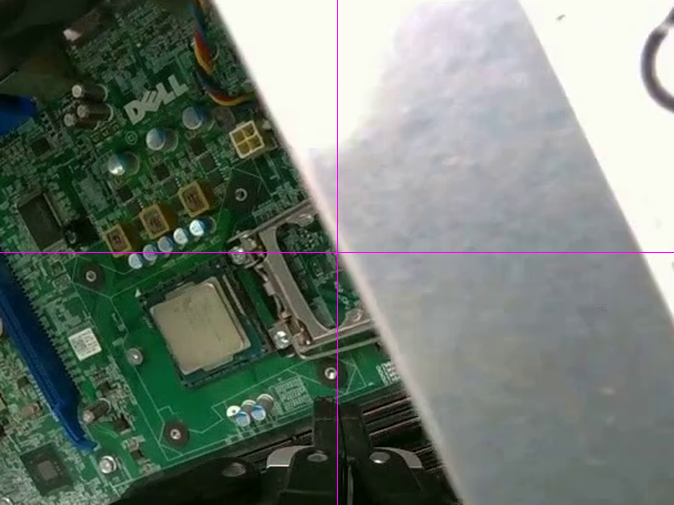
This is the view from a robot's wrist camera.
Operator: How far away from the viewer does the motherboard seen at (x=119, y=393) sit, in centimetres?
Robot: 21.5 centimeters
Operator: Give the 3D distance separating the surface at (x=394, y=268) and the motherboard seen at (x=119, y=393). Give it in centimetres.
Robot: 21.1 centimeters
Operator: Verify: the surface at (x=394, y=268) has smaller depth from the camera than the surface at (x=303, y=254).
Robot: yes
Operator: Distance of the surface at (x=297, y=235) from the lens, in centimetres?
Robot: 18.8 centimeters
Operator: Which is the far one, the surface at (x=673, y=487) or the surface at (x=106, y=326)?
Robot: the surface at (x=106, y=326)
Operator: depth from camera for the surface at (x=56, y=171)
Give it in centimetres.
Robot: 20.2 centimeters
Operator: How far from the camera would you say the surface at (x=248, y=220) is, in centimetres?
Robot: 19.1 centimeters
